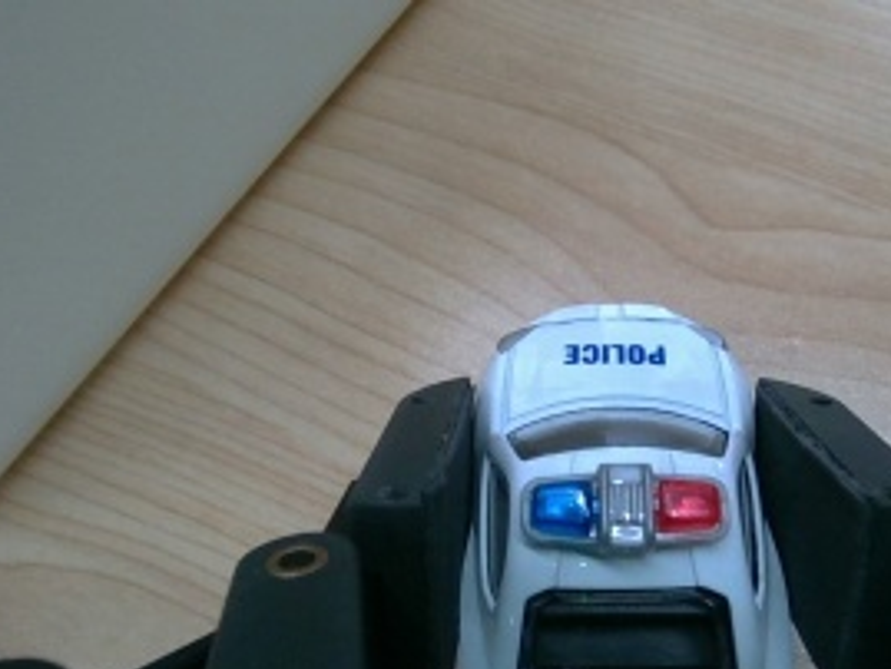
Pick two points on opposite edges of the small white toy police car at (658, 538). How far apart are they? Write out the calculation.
Physical size: about 3.7 cm
Edges: (471, 538), (770, 538)
Size in the image = 770 - 471 = 299 px
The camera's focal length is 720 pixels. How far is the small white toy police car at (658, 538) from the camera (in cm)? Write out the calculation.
Depth = focal length * physical size / size in the image = 720 * 3.7 / 299 = 8.9 cm
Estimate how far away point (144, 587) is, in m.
0.13
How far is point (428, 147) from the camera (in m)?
0.16
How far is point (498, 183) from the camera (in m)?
0.15
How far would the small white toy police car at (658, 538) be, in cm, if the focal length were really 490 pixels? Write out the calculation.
Depth = focal length * physical size / size in the image = 490 * 3.7 / 299 = 6.1 cm
